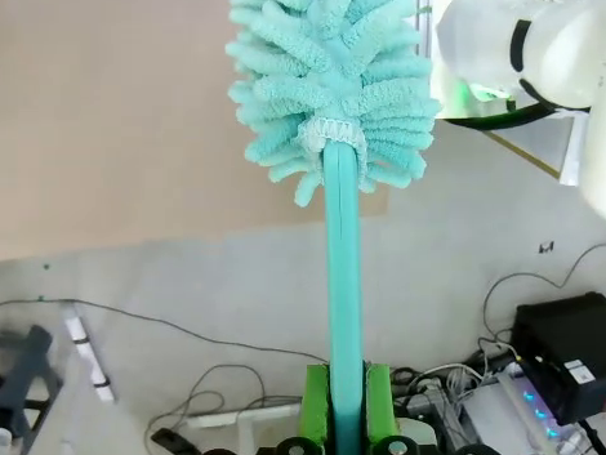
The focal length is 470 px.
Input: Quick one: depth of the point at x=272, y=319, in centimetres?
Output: That's 164.9 centimetres.
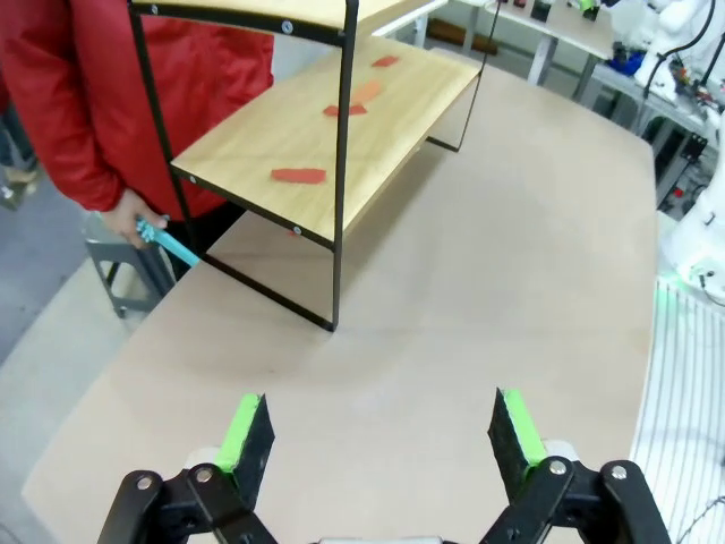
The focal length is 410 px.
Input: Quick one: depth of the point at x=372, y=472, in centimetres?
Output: That's 37.8 centimetres.
